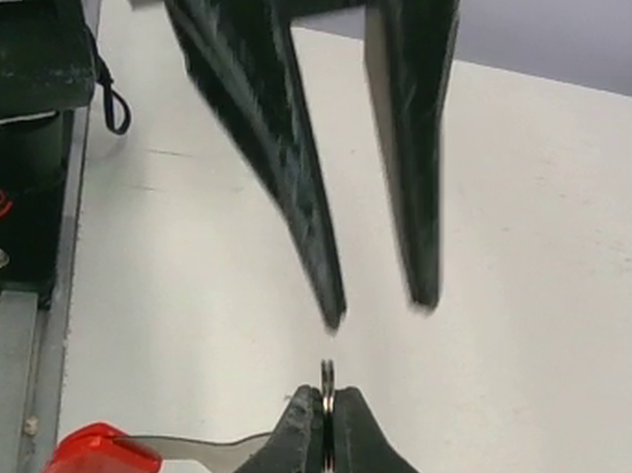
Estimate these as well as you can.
Quick one: depth of point (392, 289)? 21.4 inches
Which is nearer to the camera, would you say: point (472, 139) or point (119, 340)? point (119, 340)
Measure how far point (451, 122) and point (85, 414) are from each other. 17.8 inches
Point (462, 446) further away than point (451, 122)? Write 1 for yes and 0 for no. 0
Is point (85, 414) less than 7 inches away from where the picture was taken? Write 1 for yes and 0 for no. 0
depth from camera for point (128, 148) 22.1 inches
What's the as-the-crow-flies distance from point (392, 289) to point (128, 148)? 8.9 inches
